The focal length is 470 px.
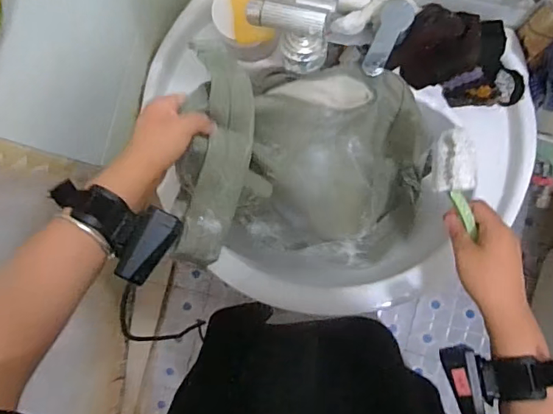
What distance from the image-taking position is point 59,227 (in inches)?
15.46

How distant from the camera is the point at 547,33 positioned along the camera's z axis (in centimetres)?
54.2

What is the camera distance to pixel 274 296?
66.7cm

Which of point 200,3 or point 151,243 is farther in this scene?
point 200,3

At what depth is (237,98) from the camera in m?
0.49

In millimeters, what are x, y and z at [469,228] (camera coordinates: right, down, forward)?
(198, 22, 481)

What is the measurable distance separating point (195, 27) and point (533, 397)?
1.977 feet

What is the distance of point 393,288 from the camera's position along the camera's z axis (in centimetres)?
64.4

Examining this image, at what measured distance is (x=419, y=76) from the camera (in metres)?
0.65

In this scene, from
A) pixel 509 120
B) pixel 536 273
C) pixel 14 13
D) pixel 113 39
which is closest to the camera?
pixel 14 13

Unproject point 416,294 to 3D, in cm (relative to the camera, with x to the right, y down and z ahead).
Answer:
(18.8, 11.8, 62.9)

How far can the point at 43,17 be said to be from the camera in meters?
0.44

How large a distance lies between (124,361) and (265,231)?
37.76 inches

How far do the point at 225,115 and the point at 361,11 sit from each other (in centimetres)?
26.1

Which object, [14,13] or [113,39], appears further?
[113,39]

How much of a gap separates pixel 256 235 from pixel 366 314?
0.19 m

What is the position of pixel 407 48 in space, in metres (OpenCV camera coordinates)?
(0.178, -0.216, 0.640)

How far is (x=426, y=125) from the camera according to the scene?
0.66m

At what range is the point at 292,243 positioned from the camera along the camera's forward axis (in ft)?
2.19

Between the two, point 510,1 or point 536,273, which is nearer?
point 510,1

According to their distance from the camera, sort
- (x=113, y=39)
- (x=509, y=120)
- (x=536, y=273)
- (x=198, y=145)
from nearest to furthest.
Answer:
(x=198, y=145) < (x=113, y=39) < (x=509, y=120) < (x=536, y=273)

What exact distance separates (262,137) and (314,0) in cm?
19.4

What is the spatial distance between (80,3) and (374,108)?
0.36 m
